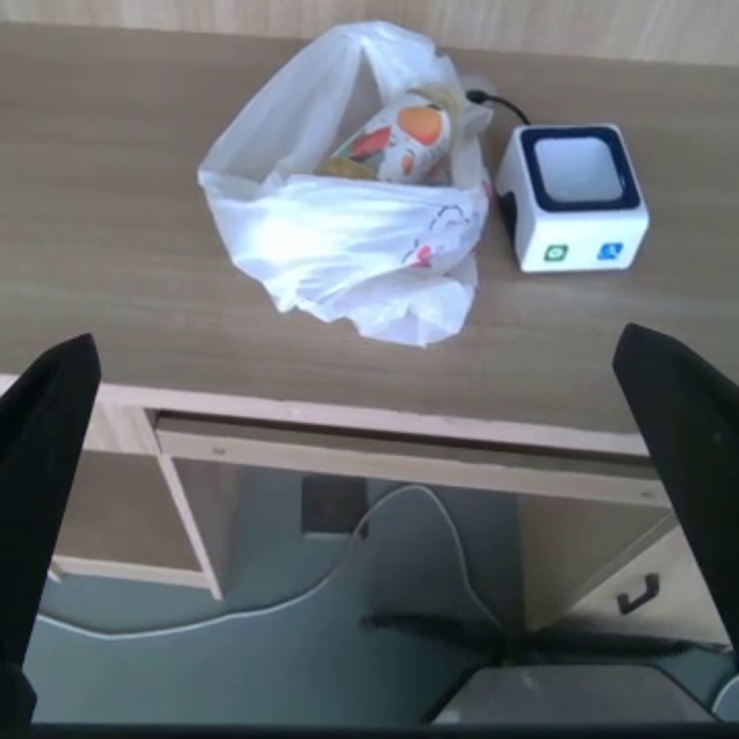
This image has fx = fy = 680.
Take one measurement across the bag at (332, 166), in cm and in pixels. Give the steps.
True span ≈ 21.1 cm
Edge pixels: (221, 133), (487, 212)
Span in pixels = √((487 − 221)² + (212 − 133)²) = 277 px
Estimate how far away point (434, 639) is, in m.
1.069
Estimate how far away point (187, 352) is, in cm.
51.5
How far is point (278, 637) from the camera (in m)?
1.072
